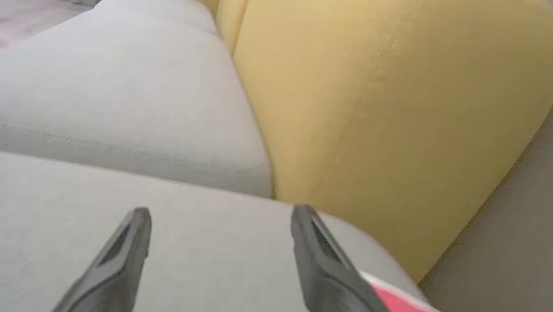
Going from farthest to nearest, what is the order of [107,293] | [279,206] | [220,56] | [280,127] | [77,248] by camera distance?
[220,56]
[280,127]
[279,206]
[77,248]
[107,293]

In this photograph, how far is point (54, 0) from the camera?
292.3 cm

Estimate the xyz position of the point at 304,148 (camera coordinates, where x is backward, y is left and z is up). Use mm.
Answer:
(-579, -42, 10)

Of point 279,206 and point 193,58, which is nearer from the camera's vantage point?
point 279,206

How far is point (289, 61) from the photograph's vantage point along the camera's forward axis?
2.436 feet

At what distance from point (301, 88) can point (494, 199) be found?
1.155 ft

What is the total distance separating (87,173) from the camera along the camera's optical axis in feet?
1.14

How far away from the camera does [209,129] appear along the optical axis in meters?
0.59

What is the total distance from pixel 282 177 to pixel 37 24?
2300 mm

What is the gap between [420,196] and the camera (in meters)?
0.57

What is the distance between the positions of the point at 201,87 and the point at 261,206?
16.88 inches

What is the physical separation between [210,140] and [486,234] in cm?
46.4

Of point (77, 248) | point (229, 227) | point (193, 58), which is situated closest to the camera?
point (77, 248)

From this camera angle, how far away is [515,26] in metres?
0.48

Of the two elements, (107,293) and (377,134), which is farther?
(377,134)

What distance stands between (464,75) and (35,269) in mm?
512

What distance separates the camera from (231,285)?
0.886 feet

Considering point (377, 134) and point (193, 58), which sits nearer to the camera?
point (377, 134)

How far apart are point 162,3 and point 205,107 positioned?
135.0cm

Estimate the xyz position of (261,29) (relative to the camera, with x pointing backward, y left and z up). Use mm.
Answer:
(-1095, 50, 373)

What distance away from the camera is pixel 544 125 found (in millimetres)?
567

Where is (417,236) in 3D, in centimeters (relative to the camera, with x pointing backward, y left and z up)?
(-60.7, -22.6, -13.2)

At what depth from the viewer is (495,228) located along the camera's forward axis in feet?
1.96
